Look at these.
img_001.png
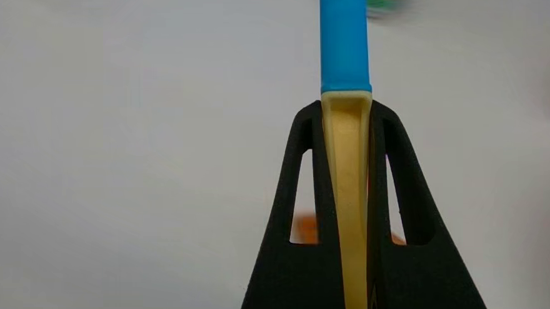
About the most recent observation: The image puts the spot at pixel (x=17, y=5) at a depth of 45.1 cm.
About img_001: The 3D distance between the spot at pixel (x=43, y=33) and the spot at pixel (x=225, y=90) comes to 21.0 cm.
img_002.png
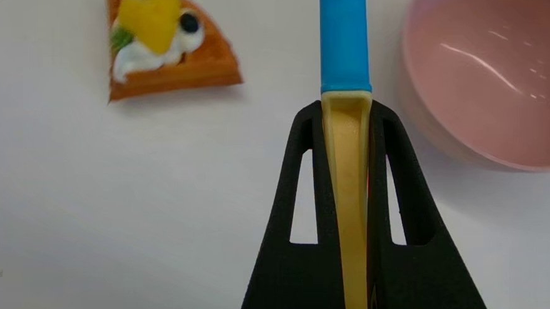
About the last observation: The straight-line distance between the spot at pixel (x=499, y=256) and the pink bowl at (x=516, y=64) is 16.7 cm.
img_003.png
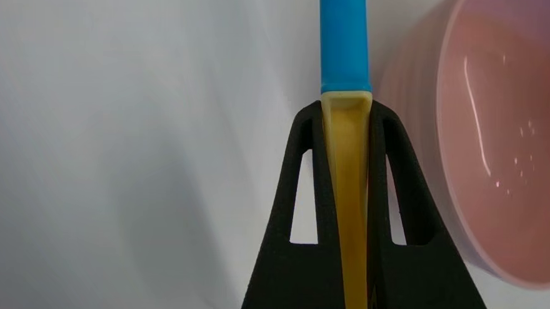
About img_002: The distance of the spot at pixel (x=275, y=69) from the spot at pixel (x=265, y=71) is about 0.8 cm.
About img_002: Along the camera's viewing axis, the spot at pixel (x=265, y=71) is 35.3 cm out.
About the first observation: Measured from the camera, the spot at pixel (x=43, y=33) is 43.6 cm away.
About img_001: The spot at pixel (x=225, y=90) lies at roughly 39.9 cm from the camera.
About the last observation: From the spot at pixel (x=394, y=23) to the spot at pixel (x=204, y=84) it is 16.4 cm.
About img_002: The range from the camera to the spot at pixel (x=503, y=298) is 30.8 cm.
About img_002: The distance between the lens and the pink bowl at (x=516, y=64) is 33.7 cm.
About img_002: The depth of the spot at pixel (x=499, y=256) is 31.7 cm.
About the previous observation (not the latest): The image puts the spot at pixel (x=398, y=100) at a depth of 34.7 cm.
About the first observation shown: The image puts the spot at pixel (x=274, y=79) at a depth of 39.8 cm.
